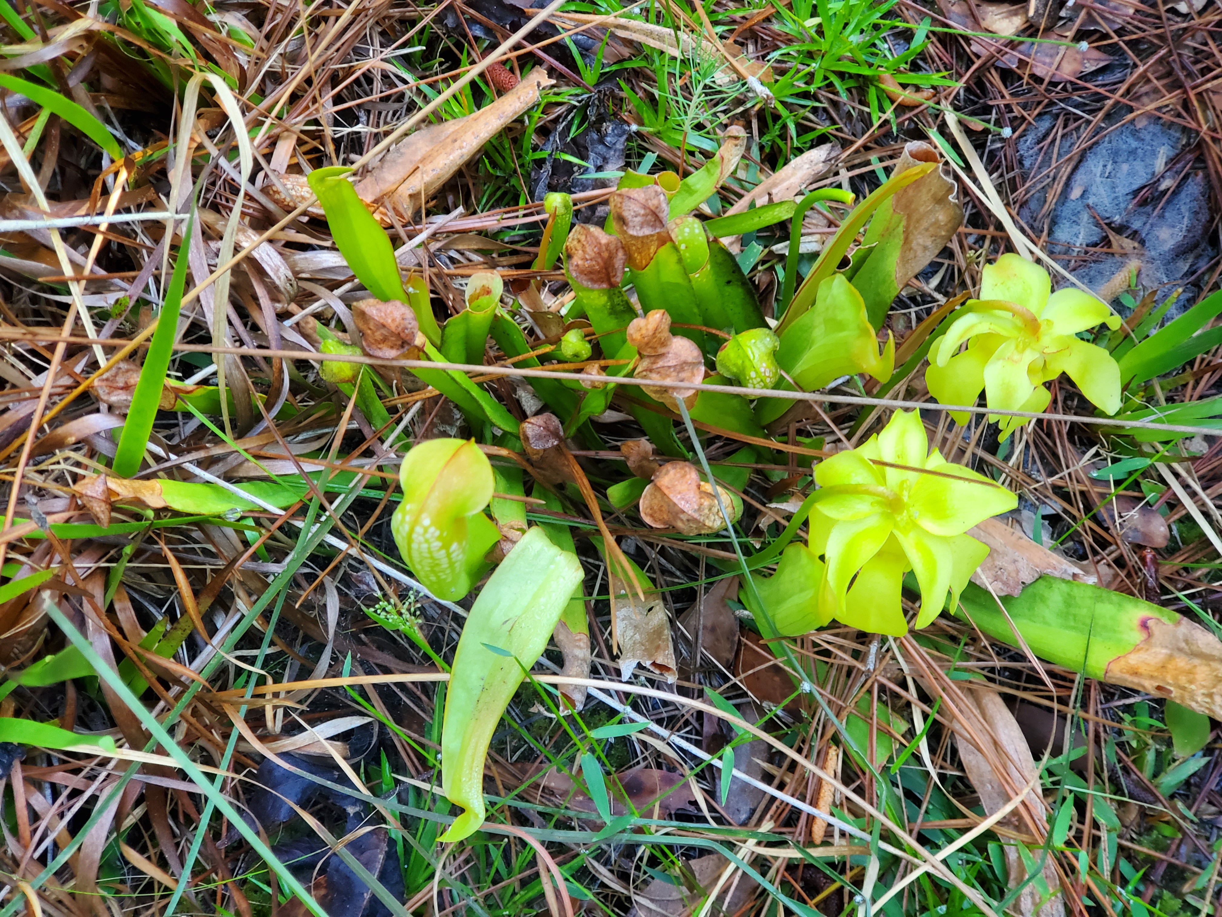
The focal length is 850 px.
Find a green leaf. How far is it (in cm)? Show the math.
Position in the image: (495, 675)
Opposite edges: (444, 840), (543, 532)
Size in pixels = √((543 - 444)² + (840 - 532)²) = 324 px
True size ≈ 9.2 cm
Depth = focal length × true size / size in pixels = 850 × 9.2 / 324 = 24.1 cm
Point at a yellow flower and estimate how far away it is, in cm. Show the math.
Position in the image: (898, 526)
Opposite edges: (852, 624), (935, 450)
Size in pixels = √((935 - 852)² + (624 - 450)²) = 193 px
True size ≈ 5.5 cm
Depth = focal length × true size / size in pixels = 850 × 5.5 / 193 = 24.2 cm
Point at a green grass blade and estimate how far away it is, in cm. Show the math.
Position in the image: (153, 371)
Opposite edges: (124, 476), (192, 214)
Size in pixels = √((192 - 124)² + (476 - 214)²) = 271 px
True size ≈ 8.1 cm
Depth = focal length × true size / size in pixels = 850 × 8.1 / 271 = 25.4 cm
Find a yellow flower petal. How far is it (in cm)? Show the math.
Position in the image: (956, 500)
Opposite edges: (907, 503), (1016, 497)
Size in pixels = √((1016 - 907)² + (503 - 497)²) = 109 px
True size ≈ 3.1 cm
Depth = focal length × true size / size in pixels = 850 × 3.1 / 109 = 24.2 cm
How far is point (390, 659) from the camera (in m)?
0.304
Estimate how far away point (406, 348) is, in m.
0.246
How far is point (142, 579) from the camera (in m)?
0.293
